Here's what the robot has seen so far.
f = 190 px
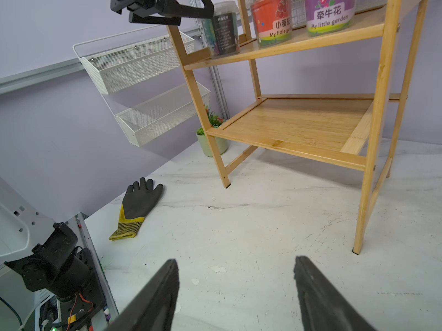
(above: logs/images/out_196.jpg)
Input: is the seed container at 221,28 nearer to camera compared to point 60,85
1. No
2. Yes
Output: 2.
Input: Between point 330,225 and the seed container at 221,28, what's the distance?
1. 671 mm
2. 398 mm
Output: 2.
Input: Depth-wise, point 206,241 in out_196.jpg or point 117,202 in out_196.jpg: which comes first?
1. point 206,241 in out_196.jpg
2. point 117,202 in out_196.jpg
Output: 1.
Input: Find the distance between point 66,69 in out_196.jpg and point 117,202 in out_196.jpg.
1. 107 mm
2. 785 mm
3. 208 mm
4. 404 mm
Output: 4.
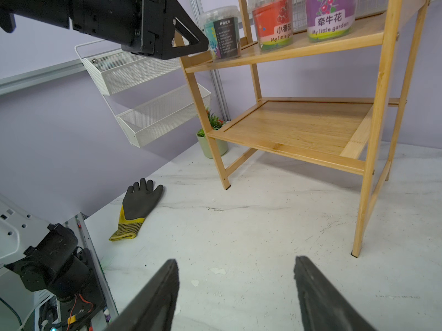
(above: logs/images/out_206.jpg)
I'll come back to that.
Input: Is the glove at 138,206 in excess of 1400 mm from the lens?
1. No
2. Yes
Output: 1.
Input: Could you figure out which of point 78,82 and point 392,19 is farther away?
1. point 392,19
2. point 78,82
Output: 2.
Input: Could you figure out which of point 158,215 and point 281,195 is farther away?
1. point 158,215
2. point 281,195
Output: 1.
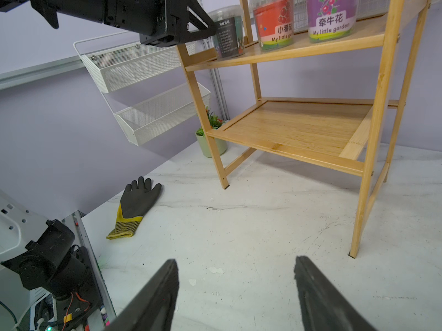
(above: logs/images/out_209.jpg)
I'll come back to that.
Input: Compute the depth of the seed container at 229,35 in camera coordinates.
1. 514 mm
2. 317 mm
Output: 2.
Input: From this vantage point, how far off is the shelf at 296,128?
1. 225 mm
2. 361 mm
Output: 2.
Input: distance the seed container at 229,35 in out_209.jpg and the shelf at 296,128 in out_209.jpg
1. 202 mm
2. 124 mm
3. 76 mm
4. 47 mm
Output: 1.
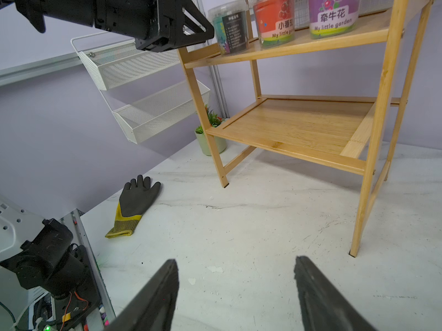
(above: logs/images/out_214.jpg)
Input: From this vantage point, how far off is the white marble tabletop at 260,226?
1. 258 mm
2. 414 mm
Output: 2.
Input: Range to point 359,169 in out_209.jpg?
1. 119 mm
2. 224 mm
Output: 2.
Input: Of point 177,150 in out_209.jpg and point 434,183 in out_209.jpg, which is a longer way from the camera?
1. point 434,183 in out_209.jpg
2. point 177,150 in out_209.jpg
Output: 2.
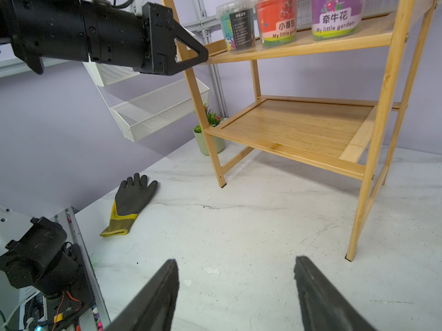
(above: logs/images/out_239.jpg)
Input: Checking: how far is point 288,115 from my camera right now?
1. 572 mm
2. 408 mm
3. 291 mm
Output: 2.
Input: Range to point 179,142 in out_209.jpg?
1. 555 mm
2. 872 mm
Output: 2.
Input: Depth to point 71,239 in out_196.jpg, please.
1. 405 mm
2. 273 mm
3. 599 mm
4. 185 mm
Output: 1.
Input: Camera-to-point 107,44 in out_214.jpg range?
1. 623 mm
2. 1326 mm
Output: 1.
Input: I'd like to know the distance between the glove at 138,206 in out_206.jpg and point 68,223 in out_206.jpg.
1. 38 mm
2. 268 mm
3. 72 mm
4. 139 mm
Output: 2.
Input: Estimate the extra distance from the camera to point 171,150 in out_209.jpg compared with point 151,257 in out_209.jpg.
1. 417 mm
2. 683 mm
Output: 1.
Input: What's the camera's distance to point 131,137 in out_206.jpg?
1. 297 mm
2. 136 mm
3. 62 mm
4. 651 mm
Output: 4.
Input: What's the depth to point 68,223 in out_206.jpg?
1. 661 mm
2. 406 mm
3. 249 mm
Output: 1.
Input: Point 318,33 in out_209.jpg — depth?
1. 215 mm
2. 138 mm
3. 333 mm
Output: 1.
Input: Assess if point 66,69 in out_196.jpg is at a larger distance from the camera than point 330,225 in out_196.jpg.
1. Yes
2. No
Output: 1.
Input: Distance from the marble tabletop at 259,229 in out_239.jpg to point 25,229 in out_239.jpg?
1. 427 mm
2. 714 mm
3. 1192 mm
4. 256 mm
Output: 1.
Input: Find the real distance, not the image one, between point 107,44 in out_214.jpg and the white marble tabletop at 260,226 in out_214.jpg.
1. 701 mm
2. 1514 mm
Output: 1.
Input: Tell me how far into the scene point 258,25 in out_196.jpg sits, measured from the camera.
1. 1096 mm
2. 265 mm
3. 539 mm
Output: 2.
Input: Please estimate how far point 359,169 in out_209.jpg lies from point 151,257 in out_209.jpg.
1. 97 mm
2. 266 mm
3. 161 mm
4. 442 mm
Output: 4.
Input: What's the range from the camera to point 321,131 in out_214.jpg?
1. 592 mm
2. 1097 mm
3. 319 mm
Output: 3.
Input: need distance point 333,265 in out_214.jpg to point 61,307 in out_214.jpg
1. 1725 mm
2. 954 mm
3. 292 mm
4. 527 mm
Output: 4.
